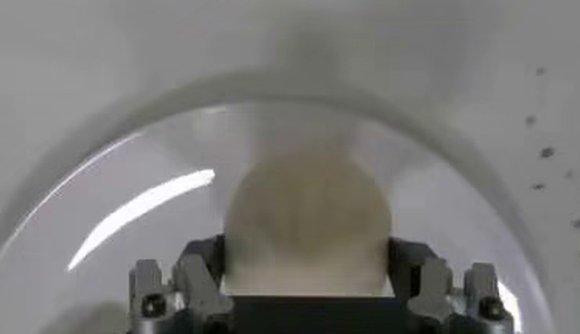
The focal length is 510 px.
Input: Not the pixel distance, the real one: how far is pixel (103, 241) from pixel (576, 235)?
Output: 0.273 metres
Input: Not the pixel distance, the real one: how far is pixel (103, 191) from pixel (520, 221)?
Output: 0.239 metres
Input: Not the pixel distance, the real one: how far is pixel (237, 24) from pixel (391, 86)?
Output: 0.097 metres
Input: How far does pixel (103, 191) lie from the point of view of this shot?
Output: 0.272 metres
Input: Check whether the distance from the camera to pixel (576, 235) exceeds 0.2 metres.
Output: Yes
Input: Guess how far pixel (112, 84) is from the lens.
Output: 0.286 metres
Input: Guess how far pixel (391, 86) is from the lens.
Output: 0.298 metres
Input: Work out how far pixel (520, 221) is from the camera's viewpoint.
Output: 0.305 metres
